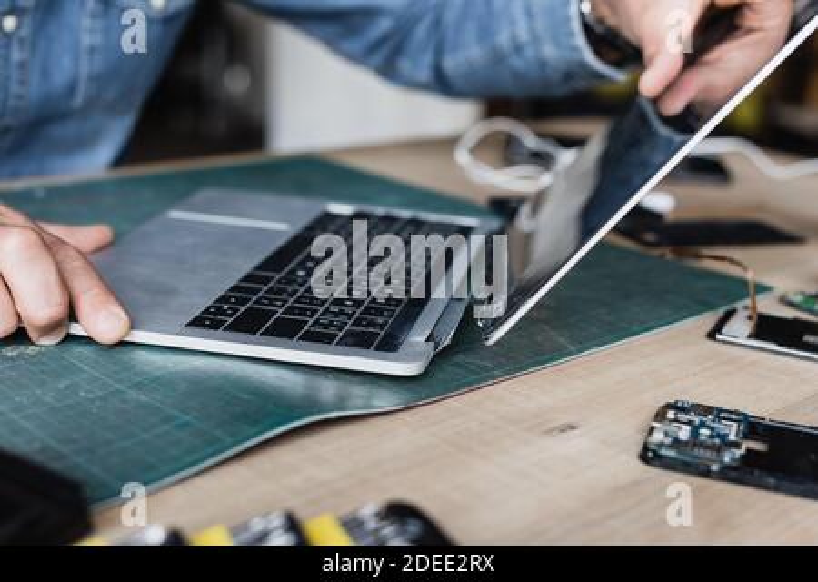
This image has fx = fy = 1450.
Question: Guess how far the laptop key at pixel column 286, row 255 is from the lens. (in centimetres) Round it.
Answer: 99 cm.

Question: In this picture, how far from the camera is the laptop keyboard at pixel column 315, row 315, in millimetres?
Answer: 873 mm.

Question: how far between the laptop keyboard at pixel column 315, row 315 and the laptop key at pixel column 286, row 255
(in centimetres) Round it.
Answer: 12 cm.

